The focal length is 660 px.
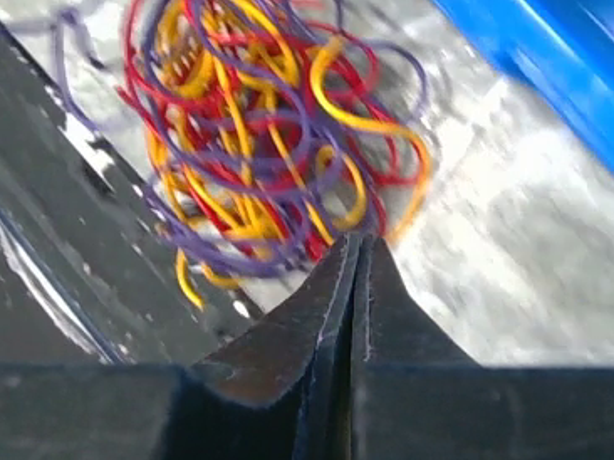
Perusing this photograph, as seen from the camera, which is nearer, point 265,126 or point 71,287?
point 265,126

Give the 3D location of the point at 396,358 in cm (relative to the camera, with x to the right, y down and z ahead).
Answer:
(1.1, 1.6, 8.1)

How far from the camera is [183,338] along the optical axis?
0.856 ft

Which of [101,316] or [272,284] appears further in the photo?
[101,316]

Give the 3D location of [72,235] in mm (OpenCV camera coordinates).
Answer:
(-95, 2, 284)

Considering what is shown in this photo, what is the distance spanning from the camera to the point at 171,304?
262 millimetres

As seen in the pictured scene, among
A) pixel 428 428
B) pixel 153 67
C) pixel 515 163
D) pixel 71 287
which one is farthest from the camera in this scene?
pixel 71 287

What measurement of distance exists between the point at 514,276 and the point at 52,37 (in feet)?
0.684

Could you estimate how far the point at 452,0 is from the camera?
5.30 inches

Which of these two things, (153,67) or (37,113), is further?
(37,113)

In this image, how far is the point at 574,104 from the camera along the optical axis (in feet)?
0.411

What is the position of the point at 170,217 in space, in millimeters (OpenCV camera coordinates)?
(-50, -5, 254)

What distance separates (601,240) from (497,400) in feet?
0.533

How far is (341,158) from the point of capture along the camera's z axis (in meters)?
0.204

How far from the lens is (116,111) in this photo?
0.869 feet

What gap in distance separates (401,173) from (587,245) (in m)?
0.060

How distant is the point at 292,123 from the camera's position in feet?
0.663

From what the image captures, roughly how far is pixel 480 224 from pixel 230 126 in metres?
0.082

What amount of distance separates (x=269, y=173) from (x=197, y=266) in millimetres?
63

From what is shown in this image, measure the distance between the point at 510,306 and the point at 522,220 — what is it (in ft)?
0.086

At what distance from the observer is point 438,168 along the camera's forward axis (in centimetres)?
19.9

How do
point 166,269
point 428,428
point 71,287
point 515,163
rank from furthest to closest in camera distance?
point 71,287 → point 166,269 → point 515,163 → point 428,428

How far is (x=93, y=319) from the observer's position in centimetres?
28.2
